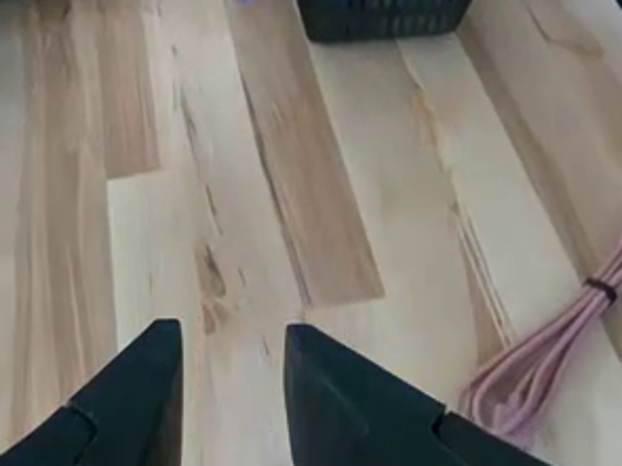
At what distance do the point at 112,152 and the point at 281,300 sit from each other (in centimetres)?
14.1

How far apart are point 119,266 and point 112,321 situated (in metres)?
0.032

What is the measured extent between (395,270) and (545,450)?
102 millimetres

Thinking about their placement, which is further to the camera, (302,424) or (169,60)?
(169,60)

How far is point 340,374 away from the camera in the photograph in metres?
0.087

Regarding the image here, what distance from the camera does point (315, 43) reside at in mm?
441

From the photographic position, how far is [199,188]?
0.380 m

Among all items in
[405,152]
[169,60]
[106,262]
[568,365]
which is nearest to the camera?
[568,365]

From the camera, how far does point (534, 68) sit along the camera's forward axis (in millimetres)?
427

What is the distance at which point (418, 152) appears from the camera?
0.393 meters

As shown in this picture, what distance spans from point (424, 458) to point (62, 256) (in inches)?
12.71

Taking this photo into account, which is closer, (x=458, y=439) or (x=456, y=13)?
(x=458, y=439)

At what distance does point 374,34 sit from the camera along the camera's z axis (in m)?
0.430

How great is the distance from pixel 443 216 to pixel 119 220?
17.2 cm

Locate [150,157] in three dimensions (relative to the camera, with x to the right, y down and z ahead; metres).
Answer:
(-0.094, -0.045, 0.393)

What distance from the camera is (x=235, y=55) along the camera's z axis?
1.433 ft

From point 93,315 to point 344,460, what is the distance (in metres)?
0.280

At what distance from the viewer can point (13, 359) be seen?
12.66 inches

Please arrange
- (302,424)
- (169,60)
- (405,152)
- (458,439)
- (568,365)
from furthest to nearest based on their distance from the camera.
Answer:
(169,60) > (405,152) > (568,365) > (302,424) > (458,439)

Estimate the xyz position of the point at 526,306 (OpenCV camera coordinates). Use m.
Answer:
(0.097, 0.035, 0.343)

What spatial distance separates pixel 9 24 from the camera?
460mm

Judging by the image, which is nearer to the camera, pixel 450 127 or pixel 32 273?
pixel 32 273

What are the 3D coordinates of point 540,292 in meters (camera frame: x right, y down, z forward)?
(0.105, 0.028, 0.347)
